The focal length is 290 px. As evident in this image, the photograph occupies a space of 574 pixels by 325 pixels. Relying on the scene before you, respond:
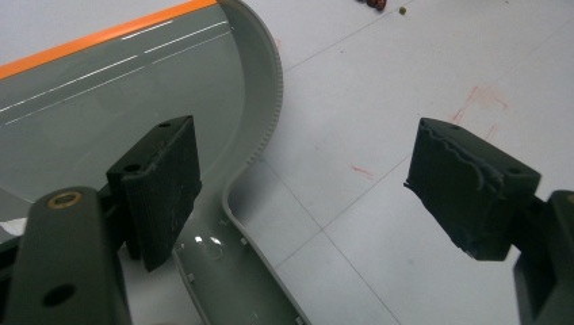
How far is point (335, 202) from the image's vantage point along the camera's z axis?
0.519 ft

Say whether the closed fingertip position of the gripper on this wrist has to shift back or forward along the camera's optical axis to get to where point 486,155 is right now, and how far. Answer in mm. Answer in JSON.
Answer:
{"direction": "back", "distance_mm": 29}

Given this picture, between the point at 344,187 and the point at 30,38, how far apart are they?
0.710 feet

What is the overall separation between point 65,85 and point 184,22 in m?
0.086

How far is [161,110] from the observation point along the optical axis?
173 millimetres

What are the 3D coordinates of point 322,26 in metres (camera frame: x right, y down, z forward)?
(0.026, -0.100, 0.214)

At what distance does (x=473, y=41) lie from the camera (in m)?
0.224

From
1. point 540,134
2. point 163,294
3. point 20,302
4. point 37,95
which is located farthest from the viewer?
point 540,134

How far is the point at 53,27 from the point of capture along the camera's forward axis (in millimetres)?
191

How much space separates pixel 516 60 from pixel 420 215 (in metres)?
0.158

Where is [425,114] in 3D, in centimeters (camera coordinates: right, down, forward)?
(9.0, -3.1, 18.9)

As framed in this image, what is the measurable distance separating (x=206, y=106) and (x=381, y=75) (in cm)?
11.8

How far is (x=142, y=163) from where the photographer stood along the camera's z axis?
0.075 metres

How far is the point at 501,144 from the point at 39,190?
26.5cm

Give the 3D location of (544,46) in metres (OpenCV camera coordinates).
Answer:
(0.202, -0.091, 0.229)

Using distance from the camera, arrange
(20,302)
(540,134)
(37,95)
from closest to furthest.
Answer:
(20,302)
(37,95)
(540,134)

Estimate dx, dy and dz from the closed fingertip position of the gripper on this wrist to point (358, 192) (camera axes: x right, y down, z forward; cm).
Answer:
(3.4, 2.1, 5.4)

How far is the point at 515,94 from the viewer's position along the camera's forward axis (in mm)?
205

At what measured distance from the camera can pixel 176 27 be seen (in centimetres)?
20.1

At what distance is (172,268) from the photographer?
13.7cm

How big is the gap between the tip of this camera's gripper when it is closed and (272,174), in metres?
0.057

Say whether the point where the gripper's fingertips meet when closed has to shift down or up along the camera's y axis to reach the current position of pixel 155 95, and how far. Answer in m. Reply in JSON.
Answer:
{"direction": "up", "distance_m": 0.036}

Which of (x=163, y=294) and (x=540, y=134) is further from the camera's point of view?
(x=540, y=134)

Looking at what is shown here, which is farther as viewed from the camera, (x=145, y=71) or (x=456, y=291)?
(x=145, y=71)

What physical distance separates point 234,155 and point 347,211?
0.067 meters

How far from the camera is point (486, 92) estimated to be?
0.203 m
